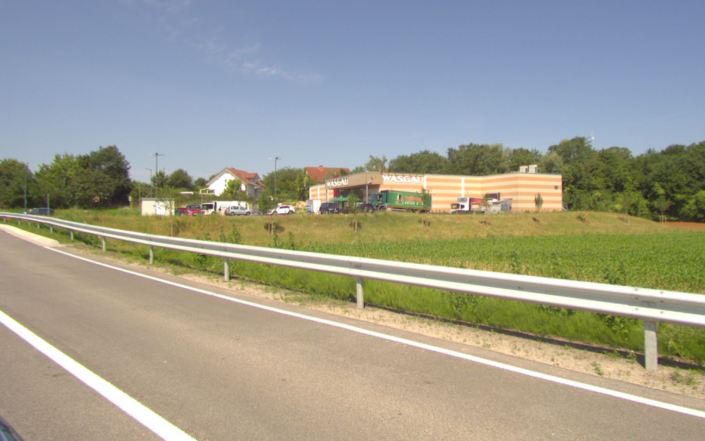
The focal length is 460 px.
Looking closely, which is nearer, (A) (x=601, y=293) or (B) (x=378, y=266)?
(A) (x=601, y=293)

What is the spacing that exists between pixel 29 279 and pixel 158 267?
2912 millimetres

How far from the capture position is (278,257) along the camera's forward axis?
864cm

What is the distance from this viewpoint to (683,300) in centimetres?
1822

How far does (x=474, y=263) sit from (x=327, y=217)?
29659 mm

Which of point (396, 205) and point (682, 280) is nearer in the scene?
point (682, 280)

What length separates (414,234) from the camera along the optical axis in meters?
56.6

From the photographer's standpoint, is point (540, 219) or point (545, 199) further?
point (545, 199)

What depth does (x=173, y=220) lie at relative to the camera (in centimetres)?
4891

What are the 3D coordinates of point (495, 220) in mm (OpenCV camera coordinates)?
(20788, -71, 66603)

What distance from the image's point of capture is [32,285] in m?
8.58

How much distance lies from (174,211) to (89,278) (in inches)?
1742

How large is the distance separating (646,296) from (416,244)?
93.3 ft

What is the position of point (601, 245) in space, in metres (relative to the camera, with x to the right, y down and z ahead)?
(24.00, 2.32, 44.03)

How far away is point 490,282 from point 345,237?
30.7m

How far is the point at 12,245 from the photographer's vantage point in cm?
1728

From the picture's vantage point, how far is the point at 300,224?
53948 millimetres

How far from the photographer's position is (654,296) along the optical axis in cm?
1762

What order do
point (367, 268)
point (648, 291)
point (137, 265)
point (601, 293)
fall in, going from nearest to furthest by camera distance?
point (137, 265), point (648, 291), point (601, 293), point (367, 268)

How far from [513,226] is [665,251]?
96.5ft

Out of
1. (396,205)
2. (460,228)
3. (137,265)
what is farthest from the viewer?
(396,205)

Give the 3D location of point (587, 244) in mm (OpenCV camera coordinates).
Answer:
(23264, 2327, 45214)

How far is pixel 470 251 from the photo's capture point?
1546 inches
